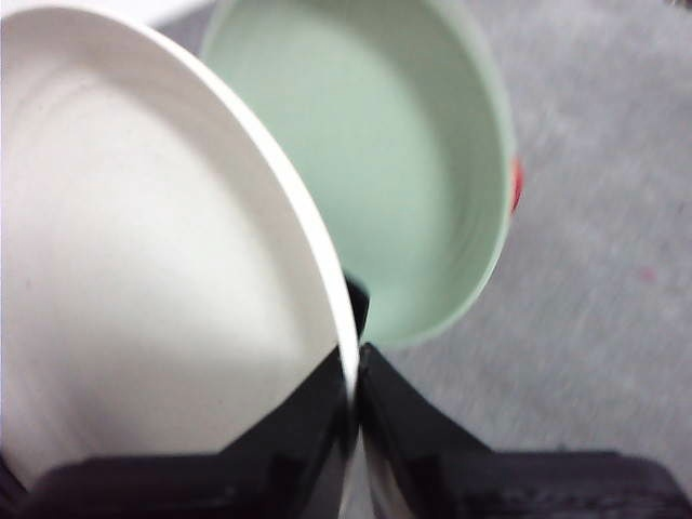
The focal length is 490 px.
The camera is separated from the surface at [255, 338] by 152 millimeters.
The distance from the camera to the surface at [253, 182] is 138 millimeters.
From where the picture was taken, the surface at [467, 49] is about 194 millimeters away.
